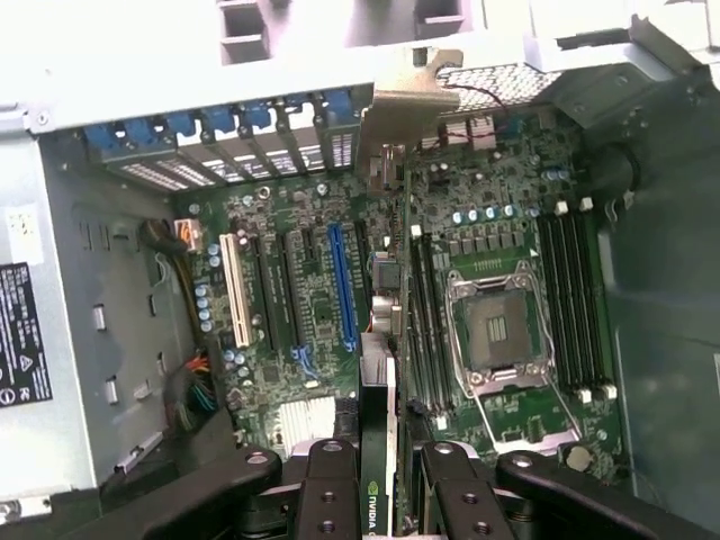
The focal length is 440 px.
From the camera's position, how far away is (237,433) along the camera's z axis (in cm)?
34.6

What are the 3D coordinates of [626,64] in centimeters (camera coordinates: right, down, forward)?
(13.4, -10.5, 21.9)

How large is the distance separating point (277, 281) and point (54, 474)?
0.610ft

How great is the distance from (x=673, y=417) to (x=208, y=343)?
13.02 inches

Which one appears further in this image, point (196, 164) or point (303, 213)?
point (303, 213)

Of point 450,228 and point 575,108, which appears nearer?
point 575,108

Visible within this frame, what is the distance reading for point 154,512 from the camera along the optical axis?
0.256 feet

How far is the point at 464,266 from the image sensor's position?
35.1 cm

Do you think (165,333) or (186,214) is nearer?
(165,333)

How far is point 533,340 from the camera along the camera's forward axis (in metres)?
0.353

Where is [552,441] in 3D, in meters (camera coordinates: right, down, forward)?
(0.133, 0.114, 0.301)

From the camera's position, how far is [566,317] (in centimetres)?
35.1

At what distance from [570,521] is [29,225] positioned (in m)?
0.235

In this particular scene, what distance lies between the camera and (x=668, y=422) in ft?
0.993

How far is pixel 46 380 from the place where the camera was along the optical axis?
7.94 inches

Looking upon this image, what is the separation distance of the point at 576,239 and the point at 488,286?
8.0 centimetres

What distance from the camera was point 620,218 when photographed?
32.4 cm

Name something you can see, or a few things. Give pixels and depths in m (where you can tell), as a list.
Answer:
- silver end bracket (410,106)
- gpu (379,394): 0.132 m
- CPU socket (494,325): 0.351 m
